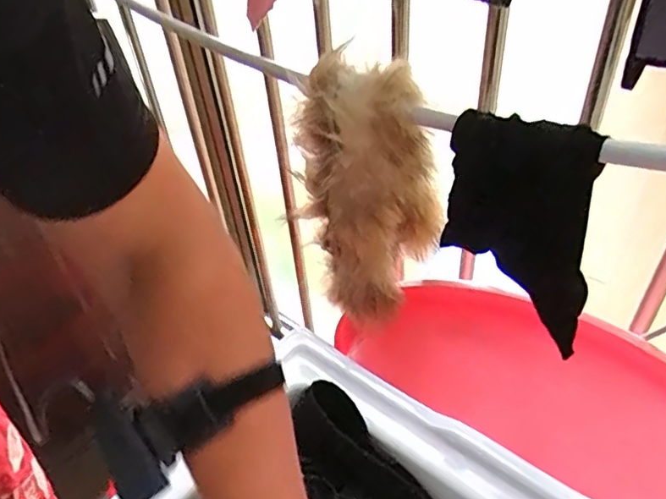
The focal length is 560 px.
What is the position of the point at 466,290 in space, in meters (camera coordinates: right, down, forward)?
(0.145, 0.044, 0.601)

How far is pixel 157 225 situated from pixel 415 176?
0.929 feet

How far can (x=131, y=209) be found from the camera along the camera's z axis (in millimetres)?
324

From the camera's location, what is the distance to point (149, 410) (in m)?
0.343

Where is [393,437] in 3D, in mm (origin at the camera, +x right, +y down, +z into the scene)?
(52, 164, 484)

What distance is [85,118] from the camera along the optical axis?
1.285 feet

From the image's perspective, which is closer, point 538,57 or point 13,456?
point 13,456

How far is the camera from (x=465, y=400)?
601 mm

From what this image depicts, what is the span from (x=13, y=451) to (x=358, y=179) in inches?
17.96

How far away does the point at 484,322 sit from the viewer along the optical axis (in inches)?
23.05

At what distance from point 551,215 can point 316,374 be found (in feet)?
0.830

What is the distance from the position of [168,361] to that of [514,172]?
0.277 metres

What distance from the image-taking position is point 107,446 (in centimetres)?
34.8

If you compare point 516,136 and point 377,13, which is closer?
point 516,136

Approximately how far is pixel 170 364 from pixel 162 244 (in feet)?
0.242

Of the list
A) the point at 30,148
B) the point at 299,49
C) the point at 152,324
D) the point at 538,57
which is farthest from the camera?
the point at 299,49

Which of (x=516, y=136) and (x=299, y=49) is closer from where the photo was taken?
(x=516, y=136)

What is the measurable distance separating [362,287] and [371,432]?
0.172 meters

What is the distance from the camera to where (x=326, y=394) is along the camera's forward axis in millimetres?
489

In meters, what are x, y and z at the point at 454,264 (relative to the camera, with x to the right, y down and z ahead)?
(0.165, 0.020, 0.755)

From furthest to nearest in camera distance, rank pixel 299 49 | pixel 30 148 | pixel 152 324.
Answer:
pixel 299 49
pixel 30 148
pixel 152 324

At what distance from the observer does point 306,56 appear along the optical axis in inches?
28.75

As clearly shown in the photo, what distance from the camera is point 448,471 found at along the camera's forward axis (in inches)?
18.23
